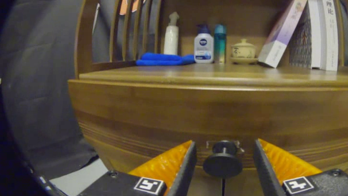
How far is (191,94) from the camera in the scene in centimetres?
16.2

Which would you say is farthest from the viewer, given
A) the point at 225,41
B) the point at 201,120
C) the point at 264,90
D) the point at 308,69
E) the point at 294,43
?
the point at 225,41

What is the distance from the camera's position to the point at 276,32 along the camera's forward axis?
0.270 metres

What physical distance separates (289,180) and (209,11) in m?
0.545

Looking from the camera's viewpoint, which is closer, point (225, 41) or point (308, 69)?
point (308, 69)

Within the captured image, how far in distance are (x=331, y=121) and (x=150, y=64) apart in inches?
15.86

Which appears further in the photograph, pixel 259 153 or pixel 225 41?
pixel 225 41

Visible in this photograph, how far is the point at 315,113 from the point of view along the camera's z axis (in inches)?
4.49

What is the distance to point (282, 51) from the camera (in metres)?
0.252

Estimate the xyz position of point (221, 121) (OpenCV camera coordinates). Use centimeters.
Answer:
(4.9, 3.0, 15.9)

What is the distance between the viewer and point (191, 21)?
1.546ft

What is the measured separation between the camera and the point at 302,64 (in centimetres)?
28.4

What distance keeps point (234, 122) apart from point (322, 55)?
30.2cm

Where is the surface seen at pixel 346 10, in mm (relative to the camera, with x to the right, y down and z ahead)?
(344, -213, 110)

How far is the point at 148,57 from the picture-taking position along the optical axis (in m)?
0.413

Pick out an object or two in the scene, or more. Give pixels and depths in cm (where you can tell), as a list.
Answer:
- dark round knob (223, 161): 12.0 cm
- white-and-blue bottle (203, 44): 43.6 cm
- blue folded cloth (164, 59): 39.6 cm
- white pump bottle (171, 35): 46.5 cm
- wooden countertop (228, 76)
- small lidded pot (243, 49): 36.4 cm

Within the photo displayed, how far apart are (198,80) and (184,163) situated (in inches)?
3.87

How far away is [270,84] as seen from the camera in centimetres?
13.5
